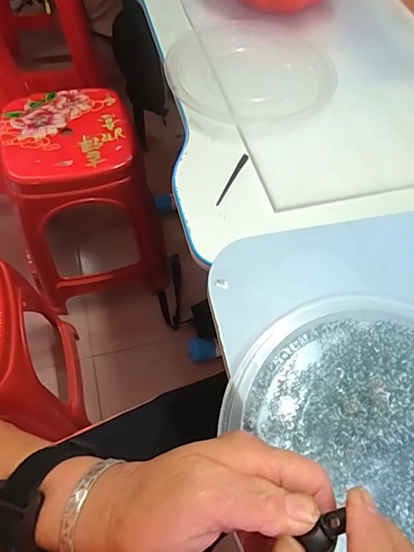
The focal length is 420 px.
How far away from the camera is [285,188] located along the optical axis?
507mm

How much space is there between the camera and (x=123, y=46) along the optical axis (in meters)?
1.186

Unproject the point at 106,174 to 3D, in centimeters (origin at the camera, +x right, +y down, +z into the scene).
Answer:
(-19.4, -19.5, 81.4)

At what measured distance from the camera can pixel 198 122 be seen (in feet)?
1.831

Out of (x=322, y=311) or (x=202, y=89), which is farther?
(x=202, y=89)

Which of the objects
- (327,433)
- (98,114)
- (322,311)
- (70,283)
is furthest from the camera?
(70,283)

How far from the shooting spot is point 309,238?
1.256ft

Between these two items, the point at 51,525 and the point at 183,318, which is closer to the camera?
the point at 51,525

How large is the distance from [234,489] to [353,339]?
182 millimetres

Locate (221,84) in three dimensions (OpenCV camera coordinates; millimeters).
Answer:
(20, -266, 588)

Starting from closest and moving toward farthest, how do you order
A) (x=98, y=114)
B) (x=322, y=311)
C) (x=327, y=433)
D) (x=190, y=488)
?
(x=190, y=488) → (x=327, y=433) → (x=322, y=311) → (x=98, y=114)

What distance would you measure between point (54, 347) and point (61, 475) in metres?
0.915

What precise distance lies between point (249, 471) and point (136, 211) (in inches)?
30.62

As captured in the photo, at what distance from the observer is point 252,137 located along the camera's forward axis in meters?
0.543

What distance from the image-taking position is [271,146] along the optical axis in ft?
1.767

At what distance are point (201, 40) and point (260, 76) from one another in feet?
0.394

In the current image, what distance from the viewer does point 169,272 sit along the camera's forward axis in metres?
1.143

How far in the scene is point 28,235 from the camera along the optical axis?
905mm

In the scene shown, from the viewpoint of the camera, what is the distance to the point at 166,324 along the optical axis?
3.642 ft

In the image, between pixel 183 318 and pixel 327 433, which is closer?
pixel 327 433

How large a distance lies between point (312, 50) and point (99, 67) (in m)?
1.108

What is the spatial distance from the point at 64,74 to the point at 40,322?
37.08 inches

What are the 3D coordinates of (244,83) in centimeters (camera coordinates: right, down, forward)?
(5.1, -26.6, 58.6)
